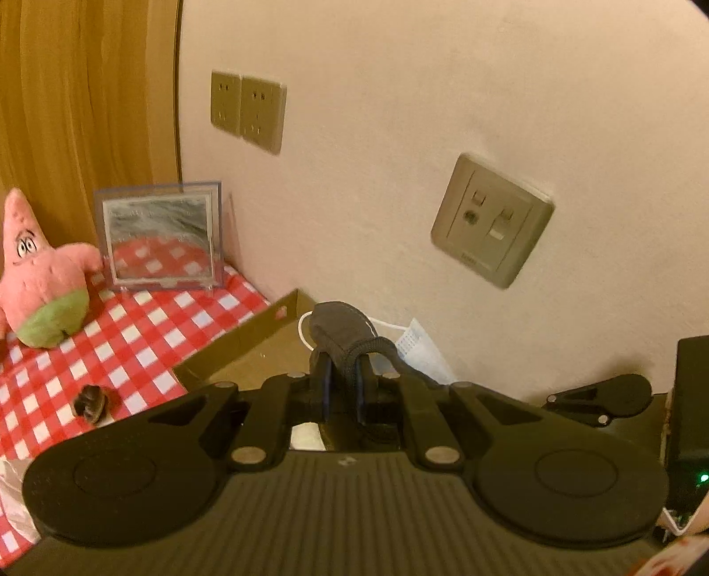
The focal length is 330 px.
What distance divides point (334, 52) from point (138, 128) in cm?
41.2

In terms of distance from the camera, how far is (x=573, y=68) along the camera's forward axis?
5.73 inches

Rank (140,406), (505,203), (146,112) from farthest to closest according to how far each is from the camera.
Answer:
1. (146,112)
2. (140,406)
3. (505,203)

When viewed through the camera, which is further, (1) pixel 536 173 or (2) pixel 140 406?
(2) pixel 140 406

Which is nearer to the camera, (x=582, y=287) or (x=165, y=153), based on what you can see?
(x=582, y=287)

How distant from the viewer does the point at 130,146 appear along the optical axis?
0.466 meters

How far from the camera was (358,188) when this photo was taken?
323 mm

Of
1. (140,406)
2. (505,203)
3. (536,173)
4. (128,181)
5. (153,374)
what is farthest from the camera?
(128,181)

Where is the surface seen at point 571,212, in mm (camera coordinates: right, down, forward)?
(165, -50, 196)

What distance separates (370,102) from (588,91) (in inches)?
7.34

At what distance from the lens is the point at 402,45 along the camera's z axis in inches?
8.57

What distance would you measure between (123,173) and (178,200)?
0.173m

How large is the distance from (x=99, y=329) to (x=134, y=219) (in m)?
0.188

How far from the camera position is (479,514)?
42 mm

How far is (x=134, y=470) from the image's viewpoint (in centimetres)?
4.9

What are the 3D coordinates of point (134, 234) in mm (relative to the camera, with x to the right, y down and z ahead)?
(-336, -73, 445)

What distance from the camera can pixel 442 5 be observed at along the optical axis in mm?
178

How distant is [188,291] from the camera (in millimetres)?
515

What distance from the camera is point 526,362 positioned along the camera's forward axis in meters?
0.276

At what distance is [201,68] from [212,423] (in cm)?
53.7

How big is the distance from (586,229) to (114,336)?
59.8 centimetres

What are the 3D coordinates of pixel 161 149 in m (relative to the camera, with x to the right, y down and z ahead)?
(-0.351, -0.249, 0.520)

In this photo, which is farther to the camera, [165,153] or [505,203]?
[165,153]
